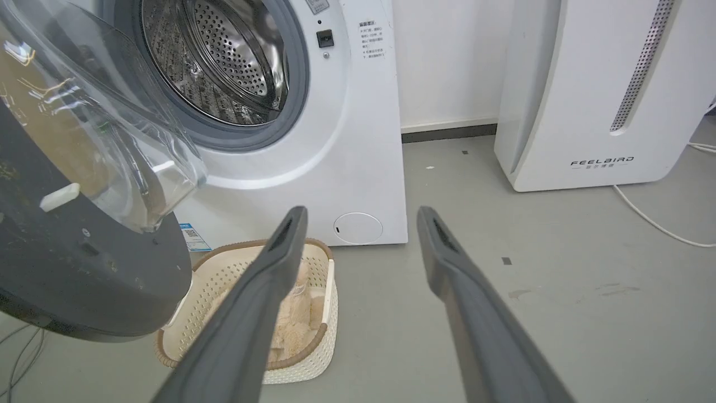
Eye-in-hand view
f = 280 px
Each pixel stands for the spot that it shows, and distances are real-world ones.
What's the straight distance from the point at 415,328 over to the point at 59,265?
Roughly 0.521 m in a straight line.
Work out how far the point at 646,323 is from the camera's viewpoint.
Roughly 0.459 m.
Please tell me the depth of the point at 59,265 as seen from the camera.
I'd say 0.162 m.
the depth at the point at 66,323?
I'd say 0.182 m.
